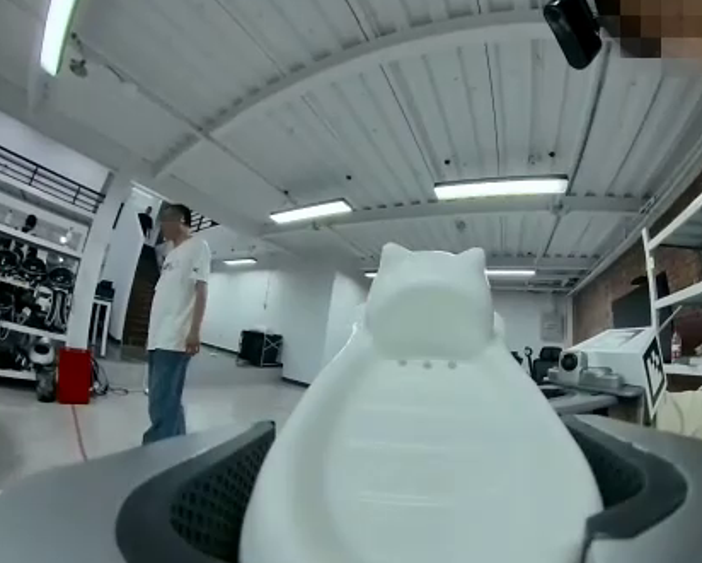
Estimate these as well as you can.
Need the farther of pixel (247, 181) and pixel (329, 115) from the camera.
Pixel (247, 181).
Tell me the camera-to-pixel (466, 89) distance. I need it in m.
Approx. 1.55 meters.
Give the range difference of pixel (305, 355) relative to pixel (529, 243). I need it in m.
Approx. 1.77 meters.
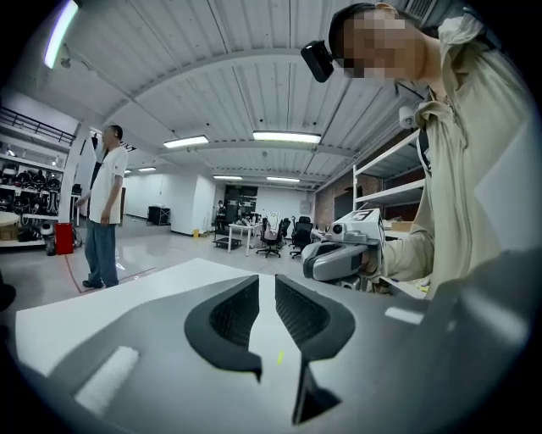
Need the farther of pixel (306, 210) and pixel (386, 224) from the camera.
Pixel (306, 210).
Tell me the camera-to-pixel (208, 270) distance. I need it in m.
Approx. 0.58 meters.
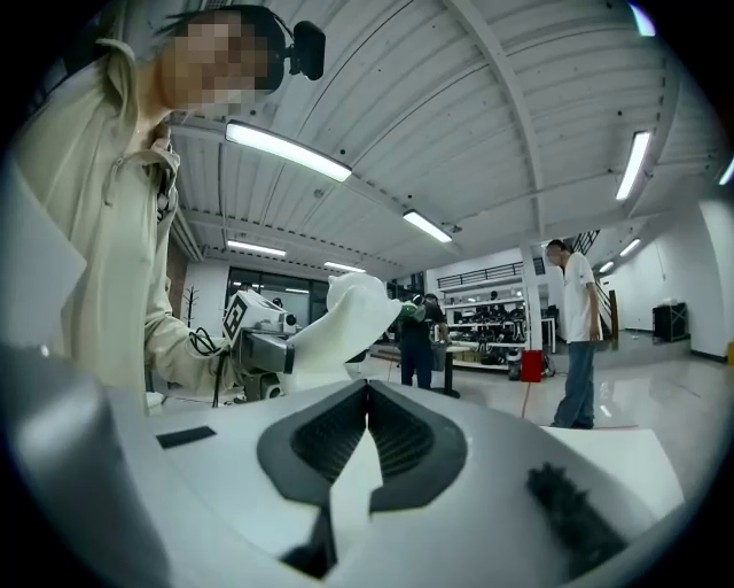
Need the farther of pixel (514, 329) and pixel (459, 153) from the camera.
Pixel (514, 329).
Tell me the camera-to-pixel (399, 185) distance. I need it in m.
Approx. 2.12 meters.
